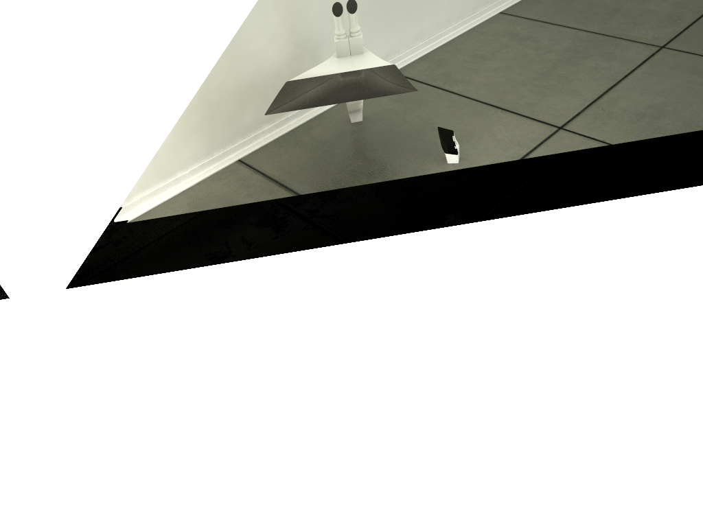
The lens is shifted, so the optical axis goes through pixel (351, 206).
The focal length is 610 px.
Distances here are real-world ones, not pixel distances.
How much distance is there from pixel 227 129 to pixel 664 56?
132cm

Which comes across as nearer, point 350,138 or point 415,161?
point 415,161

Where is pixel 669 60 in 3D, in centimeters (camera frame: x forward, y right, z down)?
(181, 95, -44)

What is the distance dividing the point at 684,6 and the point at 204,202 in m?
1.76

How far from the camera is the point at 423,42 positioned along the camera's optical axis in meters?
2.05

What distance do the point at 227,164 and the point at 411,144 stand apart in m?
0.50

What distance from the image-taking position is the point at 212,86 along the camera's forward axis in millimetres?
1540

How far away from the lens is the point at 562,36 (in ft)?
6.65

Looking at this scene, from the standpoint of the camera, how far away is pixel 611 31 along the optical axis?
6.59 feet

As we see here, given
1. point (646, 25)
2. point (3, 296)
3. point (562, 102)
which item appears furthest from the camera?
point (646, 25)

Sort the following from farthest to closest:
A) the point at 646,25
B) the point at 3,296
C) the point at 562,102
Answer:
the point at 646,25
the point at 562,102
the point at 3,296

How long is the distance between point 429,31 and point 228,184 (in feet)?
3.06

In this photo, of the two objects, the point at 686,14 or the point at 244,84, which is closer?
the point at 244,84

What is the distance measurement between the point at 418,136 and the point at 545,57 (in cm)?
58

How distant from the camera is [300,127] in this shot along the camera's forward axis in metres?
1.75

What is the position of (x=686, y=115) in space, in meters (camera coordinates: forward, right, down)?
(1.56, 0.86, -0.23)

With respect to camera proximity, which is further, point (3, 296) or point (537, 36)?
point (537, 36)

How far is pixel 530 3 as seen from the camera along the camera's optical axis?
228 cm

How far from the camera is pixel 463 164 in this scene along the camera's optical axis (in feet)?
4.95

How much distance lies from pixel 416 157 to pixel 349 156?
0.58 ft

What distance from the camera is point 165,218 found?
5.23 ft

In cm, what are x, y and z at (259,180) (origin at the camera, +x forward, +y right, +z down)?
(156, -24, -7)

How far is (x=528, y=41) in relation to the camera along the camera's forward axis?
2023mm
